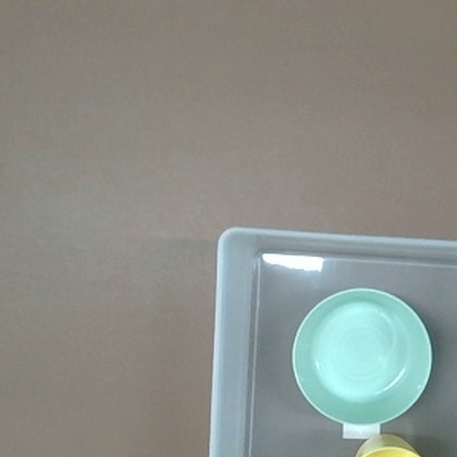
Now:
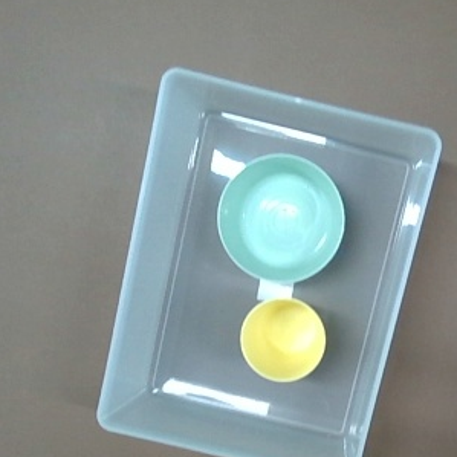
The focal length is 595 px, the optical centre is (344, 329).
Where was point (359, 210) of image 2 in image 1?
[440, 327]
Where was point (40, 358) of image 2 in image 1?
out of view
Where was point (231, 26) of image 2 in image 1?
[271, 159]
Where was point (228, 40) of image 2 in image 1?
[270, 174]
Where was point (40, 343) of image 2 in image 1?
out of view
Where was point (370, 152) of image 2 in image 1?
[440, 263]
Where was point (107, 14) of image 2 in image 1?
[141, 170]
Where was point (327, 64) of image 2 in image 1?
[379, 180]
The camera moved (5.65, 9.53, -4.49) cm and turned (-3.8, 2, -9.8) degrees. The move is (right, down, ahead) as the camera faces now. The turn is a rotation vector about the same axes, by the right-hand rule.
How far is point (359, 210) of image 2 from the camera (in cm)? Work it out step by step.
Match in image 1: (440, 327)
Lens distortion: small
With the camera's turn undone = (440, 327) rotated by (3.8, -2, 9.8) degrees = (421, 302)
Shift in y = 302 - 210 = 92 px
Pixels from centre = 302 - 329 = -27 px
Depth = (focal length * move down - pixels from centre * move ahead) / shift = (595 * 9.53 - (-27) * (-4.49)) / 92 = (5670.35 - 121.23) / 92 = 5549.12 / 92 = 60.3 cm
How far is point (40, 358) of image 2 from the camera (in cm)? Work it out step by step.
Match in image 1: out of view, so can't triangulate
Depth ~ 63.1 cm
